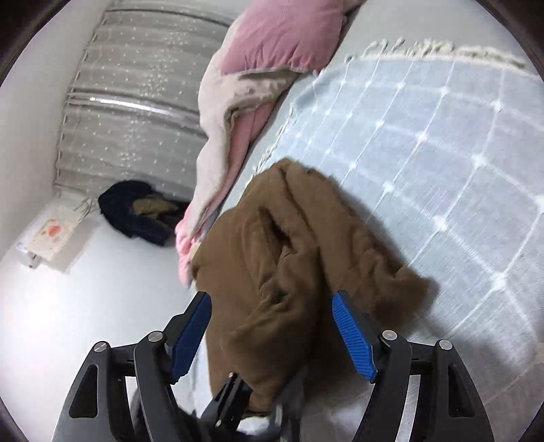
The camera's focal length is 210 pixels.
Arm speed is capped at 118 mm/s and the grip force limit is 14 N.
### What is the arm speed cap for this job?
The arm speed is capped at 118 mm/s.

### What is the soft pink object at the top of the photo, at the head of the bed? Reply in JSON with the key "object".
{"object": "pillow"}

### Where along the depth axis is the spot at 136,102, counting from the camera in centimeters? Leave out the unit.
147.5

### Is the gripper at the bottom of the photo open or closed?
Open

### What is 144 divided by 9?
16

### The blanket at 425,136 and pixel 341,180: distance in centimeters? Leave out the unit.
12.9

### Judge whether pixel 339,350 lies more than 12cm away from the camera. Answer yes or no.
yes

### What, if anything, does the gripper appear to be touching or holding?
The gripper appears to be touching the brown cloth that lies between its fingers.

